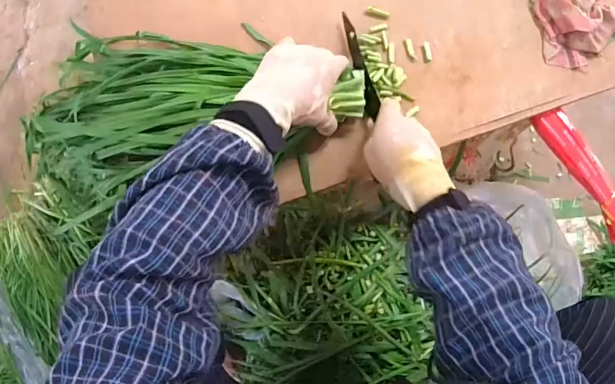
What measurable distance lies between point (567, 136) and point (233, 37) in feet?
1.533

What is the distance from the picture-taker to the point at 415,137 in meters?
0.409

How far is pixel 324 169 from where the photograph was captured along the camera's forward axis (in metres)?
0.490

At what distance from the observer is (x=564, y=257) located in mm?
588

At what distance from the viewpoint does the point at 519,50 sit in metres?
0.498

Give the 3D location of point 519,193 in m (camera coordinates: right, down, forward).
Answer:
(0.334, 0.002, 0.612)

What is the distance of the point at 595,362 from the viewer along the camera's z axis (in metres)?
0.356

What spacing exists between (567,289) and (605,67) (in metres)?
0.357

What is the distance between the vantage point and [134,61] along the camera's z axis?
0.500 m

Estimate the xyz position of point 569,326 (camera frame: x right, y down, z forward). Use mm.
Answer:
(298, 158, 403)

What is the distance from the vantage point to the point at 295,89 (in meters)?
0.398

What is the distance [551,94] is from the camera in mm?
486

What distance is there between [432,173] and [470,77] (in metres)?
0.201

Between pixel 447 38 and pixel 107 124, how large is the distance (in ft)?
1.450

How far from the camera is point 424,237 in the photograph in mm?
356

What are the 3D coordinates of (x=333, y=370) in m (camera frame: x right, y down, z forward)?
(0.035, 0.270, 0.602)
